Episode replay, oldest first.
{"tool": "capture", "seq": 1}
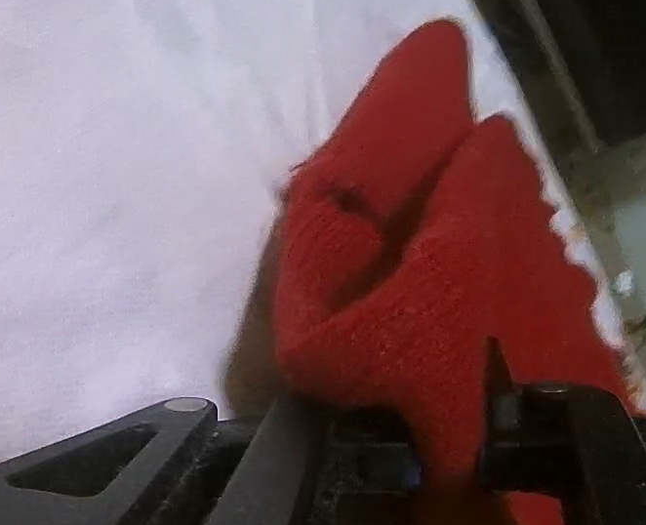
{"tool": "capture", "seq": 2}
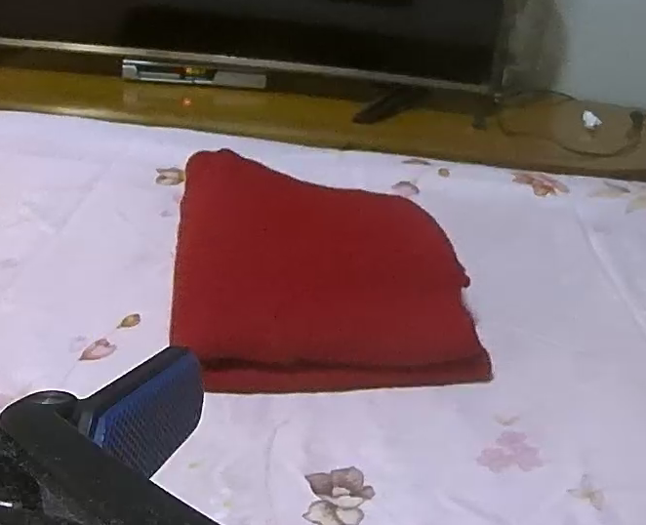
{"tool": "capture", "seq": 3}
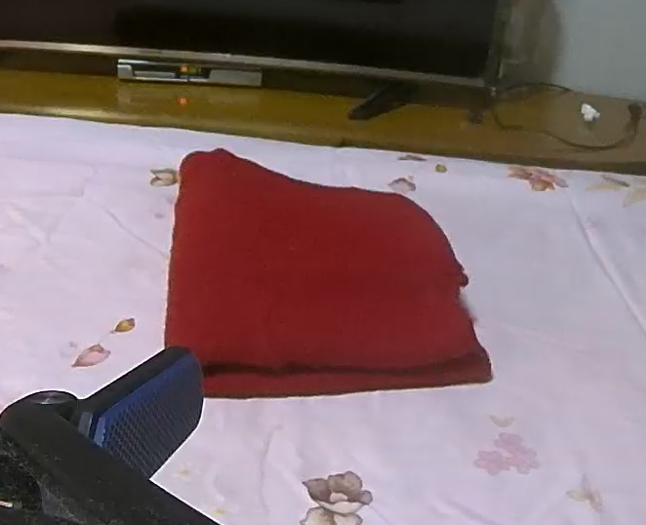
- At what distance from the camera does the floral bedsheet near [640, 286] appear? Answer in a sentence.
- The estimated depth of the floral bedsheet near [640, 286] from the camera is 63.4 cm.
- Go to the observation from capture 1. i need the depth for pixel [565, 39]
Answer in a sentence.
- Relative to the camera, pixel [565, 39] sits at a depth of 82.7 cm.
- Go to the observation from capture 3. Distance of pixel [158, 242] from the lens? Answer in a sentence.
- Seen from the camera, pixel [158, 242] lies at a depth of 64.7 cm.
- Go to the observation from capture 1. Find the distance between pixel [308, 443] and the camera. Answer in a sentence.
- The distance from the camera to pixel [308, 443] comes out to 9.0 cm.
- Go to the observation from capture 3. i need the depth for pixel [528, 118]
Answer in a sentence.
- From the look of it, pixel [528, 118] is 130.2 cm from the camera.
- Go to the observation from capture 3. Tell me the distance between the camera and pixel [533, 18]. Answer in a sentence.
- Looking through the camera, pixel [533, 18] is about 133.9 cm away.
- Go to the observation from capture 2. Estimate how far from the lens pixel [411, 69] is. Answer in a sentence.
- Seen from the camera, pixel [411, 69] lies at a depth of 127.4 cm.
